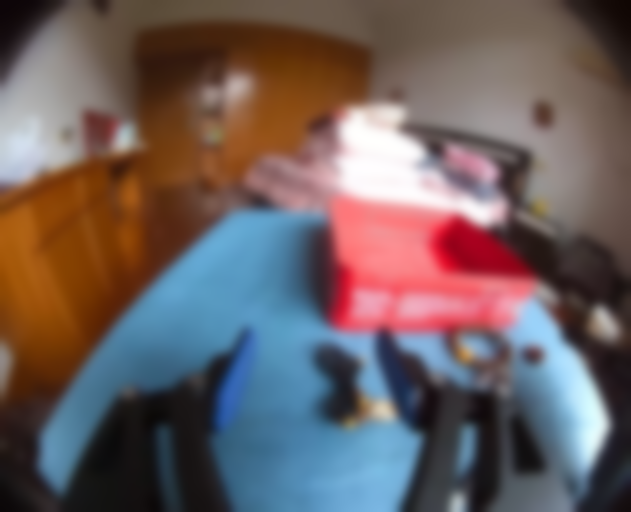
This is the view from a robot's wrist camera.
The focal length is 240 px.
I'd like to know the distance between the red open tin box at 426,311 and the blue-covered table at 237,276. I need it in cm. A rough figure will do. 21 centimeters
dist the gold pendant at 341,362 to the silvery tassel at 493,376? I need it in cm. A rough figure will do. 14 centimeters
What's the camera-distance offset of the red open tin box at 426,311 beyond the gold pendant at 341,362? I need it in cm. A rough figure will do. 3 centimeters
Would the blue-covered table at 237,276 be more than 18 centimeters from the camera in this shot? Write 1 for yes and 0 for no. 1
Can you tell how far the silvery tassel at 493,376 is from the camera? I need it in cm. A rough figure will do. 16 centimeters
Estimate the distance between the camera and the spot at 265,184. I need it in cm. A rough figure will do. 185 centimeters
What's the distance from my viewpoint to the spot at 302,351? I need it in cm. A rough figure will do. 19 centimeters
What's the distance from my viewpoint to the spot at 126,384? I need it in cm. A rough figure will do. 13 centimeters
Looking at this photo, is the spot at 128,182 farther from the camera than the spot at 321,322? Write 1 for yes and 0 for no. 1
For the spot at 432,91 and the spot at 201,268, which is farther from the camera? the spot at 432,91
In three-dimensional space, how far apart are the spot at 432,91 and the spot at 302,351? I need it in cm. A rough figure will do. 343 centimeters
